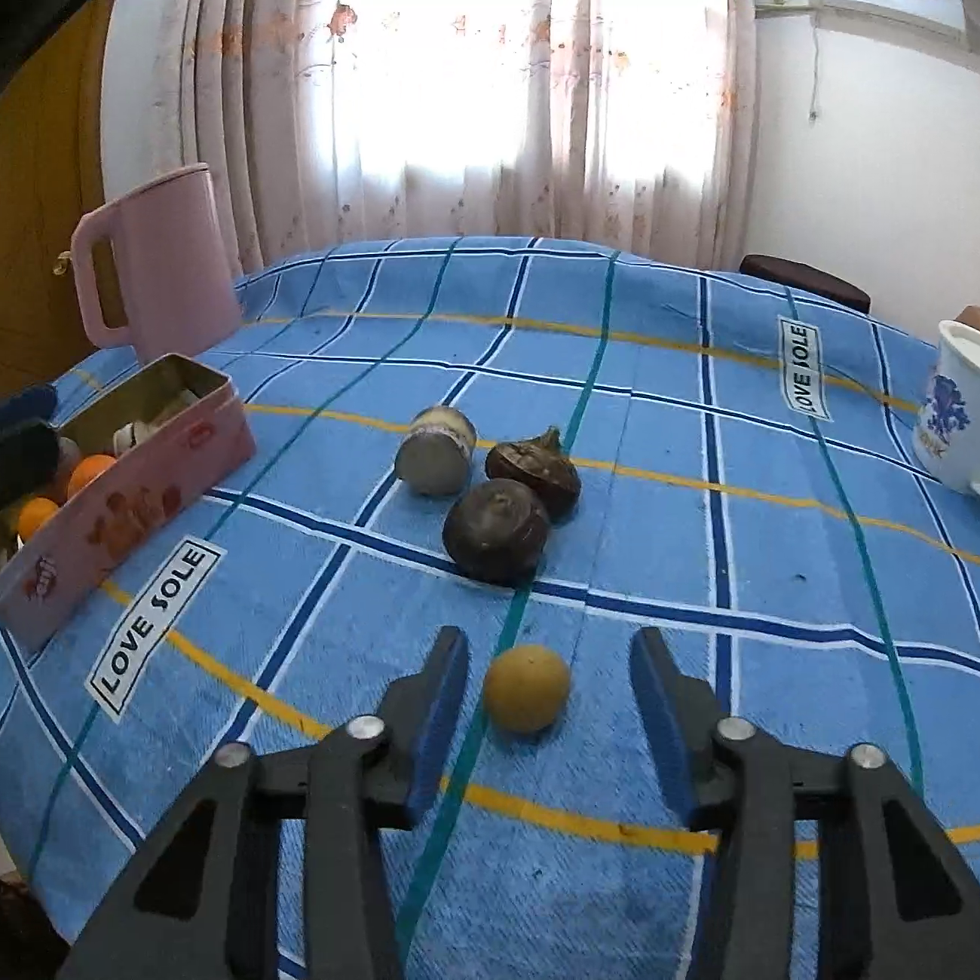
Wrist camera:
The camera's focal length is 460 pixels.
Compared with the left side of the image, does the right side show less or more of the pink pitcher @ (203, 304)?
less
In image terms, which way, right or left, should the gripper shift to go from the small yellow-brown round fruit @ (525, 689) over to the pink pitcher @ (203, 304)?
left
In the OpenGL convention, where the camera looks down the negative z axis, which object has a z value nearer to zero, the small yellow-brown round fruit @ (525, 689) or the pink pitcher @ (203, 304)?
the small yellow-brown round fruit
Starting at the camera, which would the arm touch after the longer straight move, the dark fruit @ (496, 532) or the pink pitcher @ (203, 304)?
the pink pitcher
